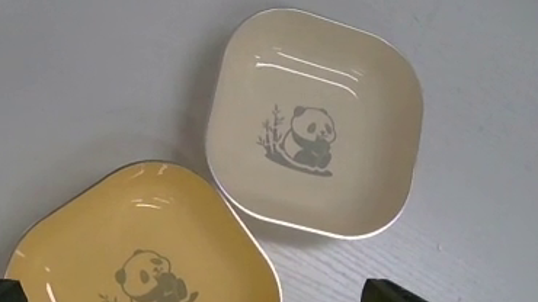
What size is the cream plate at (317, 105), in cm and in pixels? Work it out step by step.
True size ≈ 14.4 cm
Opposite edges: (291, 226), (341, 24)
Size in the image = √((341 - 291)² + (226 - 24)²) = 208 px
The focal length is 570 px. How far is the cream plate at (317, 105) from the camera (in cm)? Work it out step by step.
Distance from the camera = focal length × true size / size in the image = 570 × 14.4 / 208 = 39.5 cm
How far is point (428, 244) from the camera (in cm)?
40.5
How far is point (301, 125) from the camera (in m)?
0.393
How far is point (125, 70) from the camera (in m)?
0.372
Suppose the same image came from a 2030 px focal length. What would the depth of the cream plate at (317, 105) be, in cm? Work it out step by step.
Distance from the camera = focal length × true size / size in the image = 2030 × 14.4 / 208 = 140.5 cm
